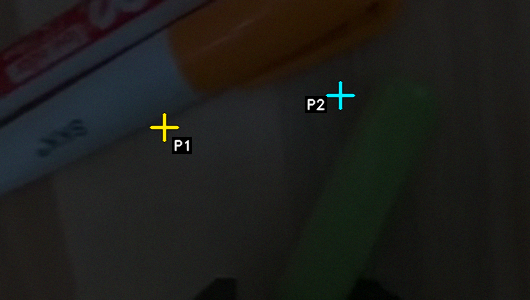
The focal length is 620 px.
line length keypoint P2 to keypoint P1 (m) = 0.030
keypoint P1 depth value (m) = 0.104
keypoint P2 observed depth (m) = 0.100
